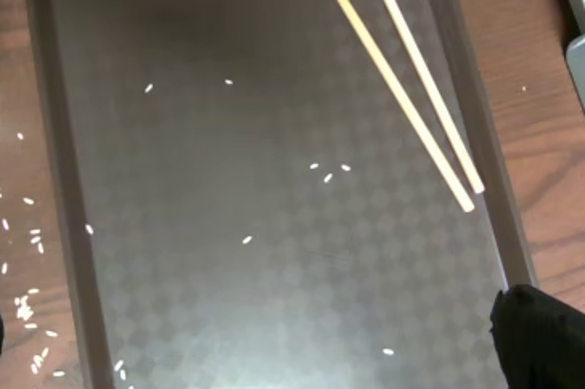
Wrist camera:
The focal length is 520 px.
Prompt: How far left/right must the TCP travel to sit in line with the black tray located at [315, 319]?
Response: My estimate is 0.044 m to the right.

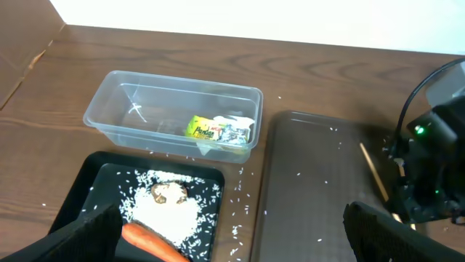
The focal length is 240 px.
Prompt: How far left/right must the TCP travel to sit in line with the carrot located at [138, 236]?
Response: My estimate is 0.161 m to the left.

